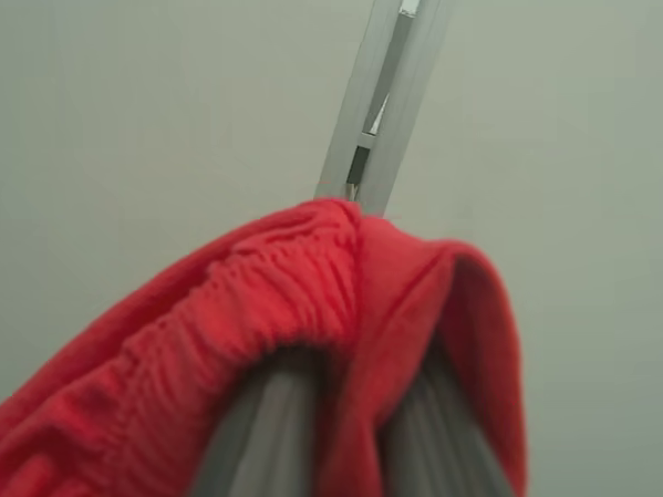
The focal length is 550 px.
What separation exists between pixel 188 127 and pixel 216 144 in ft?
0.108

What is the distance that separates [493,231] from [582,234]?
5.35 inches

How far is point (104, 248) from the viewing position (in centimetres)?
56.6

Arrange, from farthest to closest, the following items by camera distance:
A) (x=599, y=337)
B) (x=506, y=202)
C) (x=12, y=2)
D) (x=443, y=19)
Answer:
(x=599, y=337), (x=506, y=202), (x=443, y=19), (x=12, y=2)

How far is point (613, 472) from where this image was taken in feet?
2.794

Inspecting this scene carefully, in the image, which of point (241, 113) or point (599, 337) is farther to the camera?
point (599, 337)

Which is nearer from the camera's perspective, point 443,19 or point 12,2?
point 12,2

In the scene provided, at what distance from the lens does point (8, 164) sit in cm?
51.5

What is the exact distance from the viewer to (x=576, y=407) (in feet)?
2.608

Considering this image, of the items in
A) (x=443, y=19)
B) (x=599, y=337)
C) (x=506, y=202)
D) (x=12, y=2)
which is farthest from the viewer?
(x=599, y=337)

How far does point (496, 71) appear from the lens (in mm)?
605

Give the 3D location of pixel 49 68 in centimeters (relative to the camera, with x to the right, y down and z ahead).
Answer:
(-26.6, -16.9, 49.2)

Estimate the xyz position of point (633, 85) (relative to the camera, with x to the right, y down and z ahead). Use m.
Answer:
(0.380, -0.204, 0.660)

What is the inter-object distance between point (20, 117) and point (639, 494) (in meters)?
1.003

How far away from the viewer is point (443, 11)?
55.5 cm

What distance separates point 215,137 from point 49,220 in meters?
0.186

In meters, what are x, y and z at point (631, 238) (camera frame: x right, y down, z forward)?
(0.411, -0.014, 0.742)

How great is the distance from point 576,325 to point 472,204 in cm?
25.0

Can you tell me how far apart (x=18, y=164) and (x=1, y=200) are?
41mm

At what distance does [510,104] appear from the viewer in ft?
2.052

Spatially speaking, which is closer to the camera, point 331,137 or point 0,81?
point 0,81

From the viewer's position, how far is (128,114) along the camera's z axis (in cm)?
52.6

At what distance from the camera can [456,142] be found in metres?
0.623
